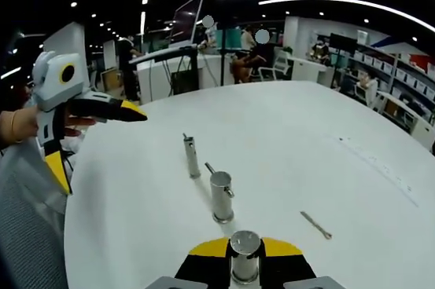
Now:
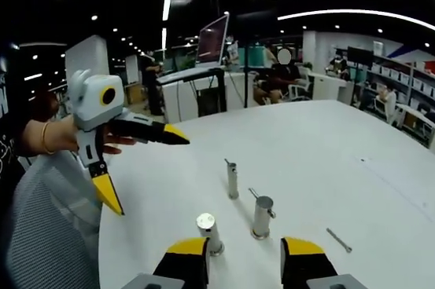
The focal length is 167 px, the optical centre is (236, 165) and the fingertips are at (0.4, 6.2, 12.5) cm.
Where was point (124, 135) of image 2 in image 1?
[84, 115]
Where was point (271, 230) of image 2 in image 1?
[236, 213]
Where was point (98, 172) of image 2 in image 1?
[52, 150]
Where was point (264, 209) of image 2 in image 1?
[220, 186]
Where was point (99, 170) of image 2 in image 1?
[53, 149]
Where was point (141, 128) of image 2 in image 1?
[100, 106]
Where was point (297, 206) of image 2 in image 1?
[266, 186]
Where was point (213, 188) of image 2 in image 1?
[174, 168]
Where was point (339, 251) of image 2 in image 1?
[317, 238]
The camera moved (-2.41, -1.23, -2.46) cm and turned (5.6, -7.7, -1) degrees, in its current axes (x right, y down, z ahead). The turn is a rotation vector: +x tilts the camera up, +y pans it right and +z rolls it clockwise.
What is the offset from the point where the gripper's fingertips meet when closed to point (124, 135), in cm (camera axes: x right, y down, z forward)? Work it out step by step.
Match in image 1: (84, 115)
Lens distortion: too large to triangulate
Depth by eye ≈ 22.3 cm
Right of the camera ≈ -18.2 cm
Down from the camera ≈ -4.9 cm
Offset = (right, down, depth) − fingertips = (-18.2, -4.9, 22.3) − (0.4, 6.2, 12.5) = (-18.6, -11.1, 9.8) cm
Between the fingers? no
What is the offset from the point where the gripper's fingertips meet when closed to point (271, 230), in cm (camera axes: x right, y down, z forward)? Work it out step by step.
Match in image 1: (236, 213)
Lens distortion: too large to triangulate
Depth by eye ≈ 21.4 cm
Right of the camera ≈ 4.8 cm
Down from the camera ≈ 8.9 cm
Offset = (right, down, depth) − fingertips = (4.8, 8.9, 21.4) − (0.4, 6.2, 12.5) = (4.4, 2.7, 8.9) cm
Between the fingers? no
